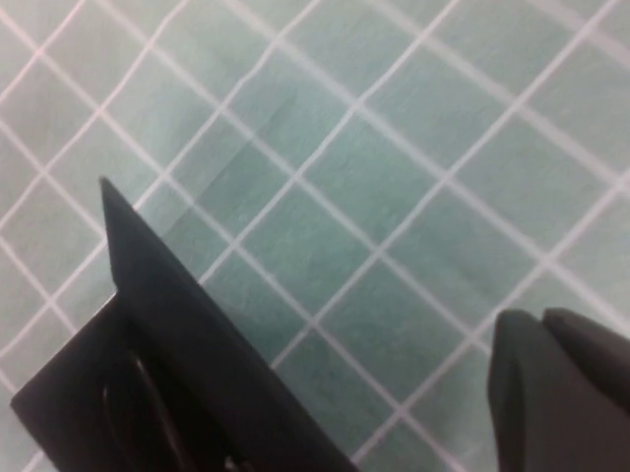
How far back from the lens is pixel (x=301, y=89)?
29 cm
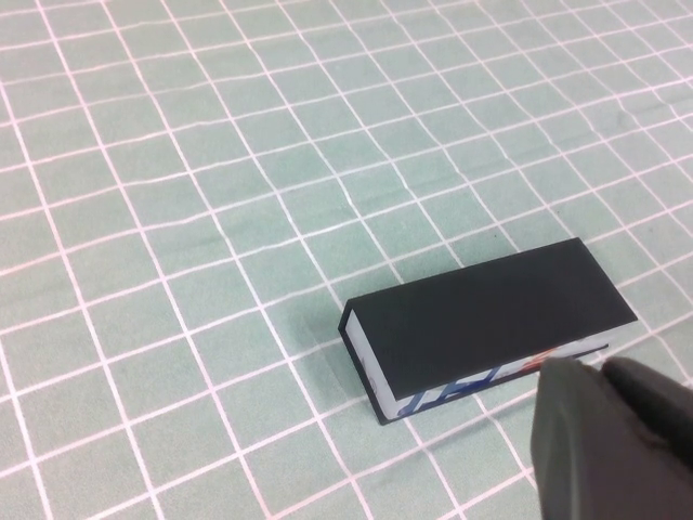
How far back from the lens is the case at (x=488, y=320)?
37 cm
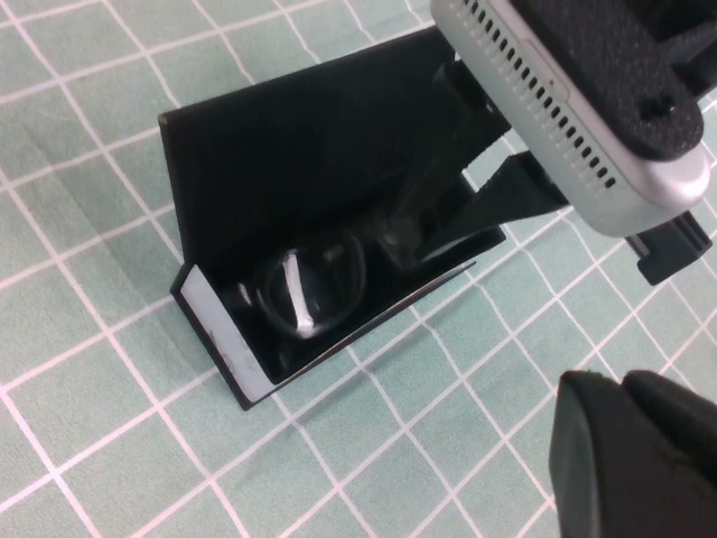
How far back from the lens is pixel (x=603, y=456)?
8 cm
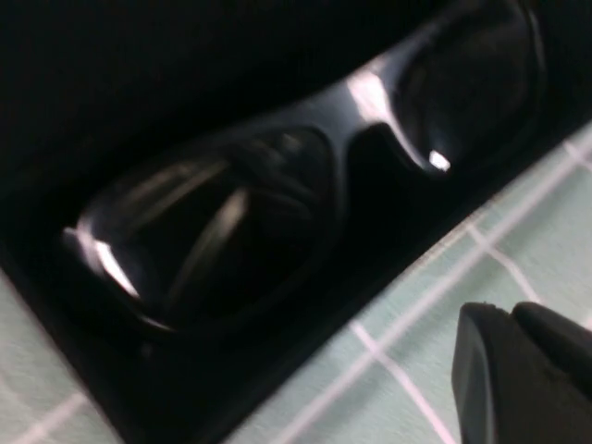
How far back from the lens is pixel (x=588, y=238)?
18 cm
